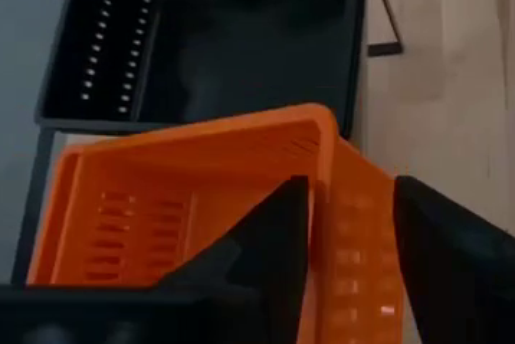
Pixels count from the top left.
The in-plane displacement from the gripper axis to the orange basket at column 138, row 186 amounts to 98 millimetres left and 52 millimetres down.
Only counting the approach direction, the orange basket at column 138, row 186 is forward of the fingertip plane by 106 millimetres.
